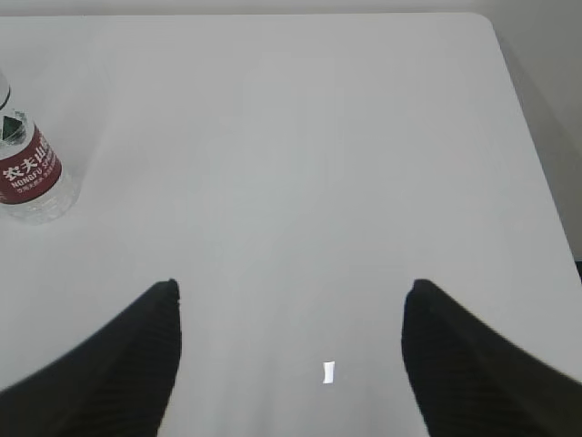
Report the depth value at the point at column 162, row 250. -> Estimated at 39.8 centimetres.
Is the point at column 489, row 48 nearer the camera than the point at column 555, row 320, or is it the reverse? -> Should be the point at column 555, row 320.
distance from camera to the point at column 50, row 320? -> The depth is 36.4 centimetres.
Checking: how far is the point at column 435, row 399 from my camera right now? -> 9.7 centimetres from the camera.
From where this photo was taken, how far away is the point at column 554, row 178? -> The point at column 554, row 178 sits about 80.5 centimetres away.
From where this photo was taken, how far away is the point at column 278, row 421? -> Roughly 31.1 centimetres.
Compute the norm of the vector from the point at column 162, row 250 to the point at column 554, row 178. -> It's about 71.6 centimetres.
